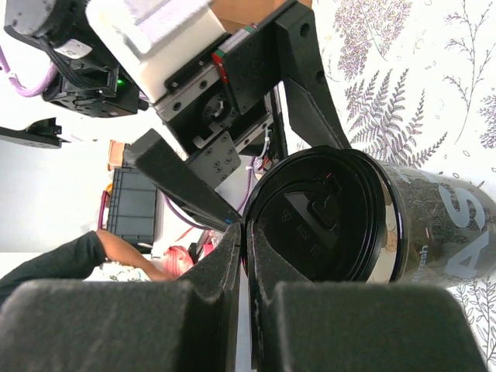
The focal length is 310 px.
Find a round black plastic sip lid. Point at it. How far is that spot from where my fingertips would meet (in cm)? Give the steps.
Where the fingertips would meet: at (245, 228), depth ≈ 14.9 cm
Round black plastic sip lid: at (318, 208), depth ≈ 15.4 cm
Ahead = object depth - fingertip depth = 15.4 - 14.9 = 0.5 cm
Right of the fingertips ≈ 3.7 cm
Down from the fingertips ≈ -0.9 cm
Straight-line distance = √(ahead² + right² + down²) = √(0.5² + 3.7² + (-0.9)²) = 3.8 cm
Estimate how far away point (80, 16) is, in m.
0.173
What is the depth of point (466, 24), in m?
0.204
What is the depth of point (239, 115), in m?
0.227
